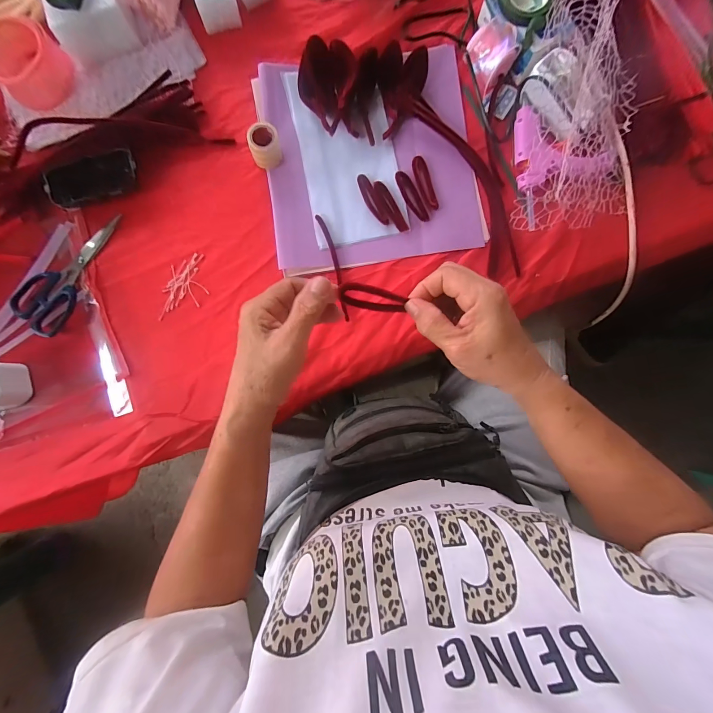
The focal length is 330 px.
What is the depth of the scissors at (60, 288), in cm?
43.5
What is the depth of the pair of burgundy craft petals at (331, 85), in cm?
41.8
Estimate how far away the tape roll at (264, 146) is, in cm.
42.0
